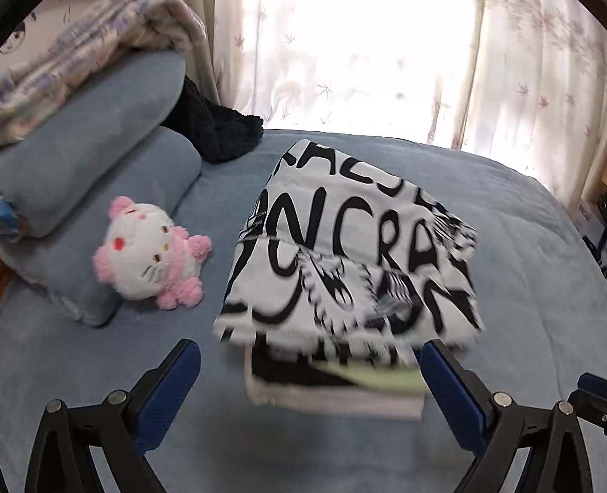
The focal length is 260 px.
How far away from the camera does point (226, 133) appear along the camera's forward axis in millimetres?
833

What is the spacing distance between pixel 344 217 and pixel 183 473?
40.1 cm

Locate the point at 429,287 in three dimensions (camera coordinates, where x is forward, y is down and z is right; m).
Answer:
(0.274, 0.044, 0.141)

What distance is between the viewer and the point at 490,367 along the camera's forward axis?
31.2cm

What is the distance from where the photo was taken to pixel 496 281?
437mm

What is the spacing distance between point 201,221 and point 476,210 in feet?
2.333

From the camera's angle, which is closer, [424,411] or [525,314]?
[424,411]

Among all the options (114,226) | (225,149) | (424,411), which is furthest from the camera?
(225,149)

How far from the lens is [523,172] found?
908mm

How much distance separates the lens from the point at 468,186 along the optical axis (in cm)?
69.7

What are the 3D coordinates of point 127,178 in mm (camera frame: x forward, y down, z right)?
(470, -154, -375)

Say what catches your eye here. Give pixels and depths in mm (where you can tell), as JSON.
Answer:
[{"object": "blue bed", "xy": [523, 243], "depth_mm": 520}, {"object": "black-and-white lettered garment", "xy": [352, 252], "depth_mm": 304}, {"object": "black fuzzy cloth", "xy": [219, 127], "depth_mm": 844}, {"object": "curtained window", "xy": [352, 54]}, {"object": "patterned blanket", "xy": [73, 63]}]

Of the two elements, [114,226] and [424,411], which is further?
[114,226]

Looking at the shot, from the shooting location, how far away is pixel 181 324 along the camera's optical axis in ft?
1.358

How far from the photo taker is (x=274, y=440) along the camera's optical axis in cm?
28.1

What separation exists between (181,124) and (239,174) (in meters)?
0.316

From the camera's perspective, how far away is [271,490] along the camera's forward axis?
0.228 meters

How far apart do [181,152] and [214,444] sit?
0.690m
